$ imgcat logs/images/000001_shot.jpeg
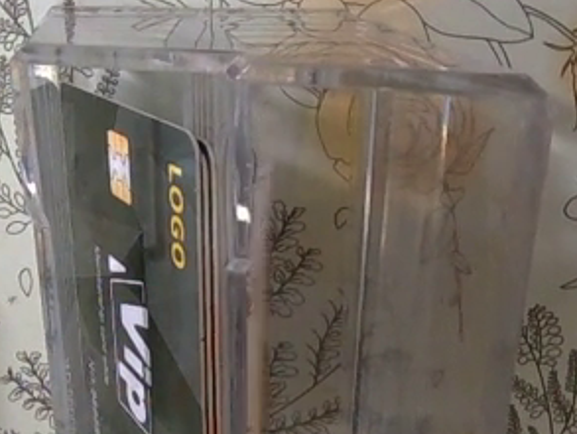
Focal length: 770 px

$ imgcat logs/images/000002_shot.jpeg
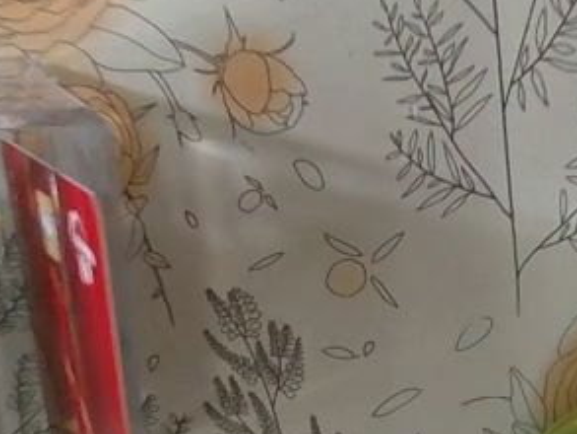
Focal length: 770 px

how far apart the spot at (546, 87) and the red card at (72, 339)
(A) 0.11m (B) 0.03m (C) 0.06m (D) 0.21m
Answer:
(A) 0.11m
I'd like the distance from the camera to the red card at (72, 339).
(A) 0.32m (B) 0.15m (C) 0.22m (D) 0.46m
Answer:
(B) 0.15m
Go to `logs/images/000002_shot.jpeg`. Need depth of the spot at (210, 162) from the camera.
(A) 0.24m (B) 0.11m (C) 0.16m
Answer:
(C) 0.16m
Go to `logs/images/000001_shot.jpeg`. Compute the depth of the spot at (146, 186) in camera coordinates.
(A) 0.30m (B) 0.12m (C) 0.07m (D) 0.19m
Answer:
(B) 0.12m
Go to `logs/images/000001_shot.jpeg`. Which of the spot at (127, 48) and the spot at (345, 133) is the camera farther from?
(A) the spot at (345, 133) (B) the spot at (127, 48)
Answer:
(A) the spot at (345, 133)
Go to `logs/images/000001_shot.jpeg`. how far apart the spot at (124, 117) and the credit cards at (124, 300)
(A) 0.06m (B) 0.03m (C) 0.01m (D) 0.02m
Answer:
(B) 0.03m
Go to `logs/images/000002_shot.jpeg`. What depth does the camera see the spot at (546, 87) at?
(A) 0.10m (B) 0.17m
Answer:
(B) 0.17m
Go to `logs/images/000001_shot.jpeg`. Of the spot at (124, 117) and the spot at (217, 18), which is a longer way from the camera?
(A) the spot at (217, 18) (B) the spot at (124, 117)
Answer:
(A) the spot at (217, 18)
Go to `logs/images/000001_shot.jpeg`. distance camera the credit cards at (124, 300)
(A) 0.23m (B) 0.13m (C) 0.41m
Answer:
(B) 0.13m
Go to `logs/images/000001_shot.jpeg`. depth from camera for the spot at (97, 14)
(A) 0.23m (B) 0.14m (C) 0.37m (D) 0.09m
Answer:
(B) 0.14m
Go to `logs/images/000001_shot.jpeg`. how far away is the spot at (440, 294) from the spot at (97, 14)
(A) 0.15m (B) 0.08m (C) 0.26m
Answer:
(B) 0.08m
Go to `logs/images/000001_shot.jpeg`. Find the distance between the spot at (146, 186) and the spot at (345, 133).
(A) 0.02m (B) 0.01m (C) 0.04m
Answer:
(C) 0.04m
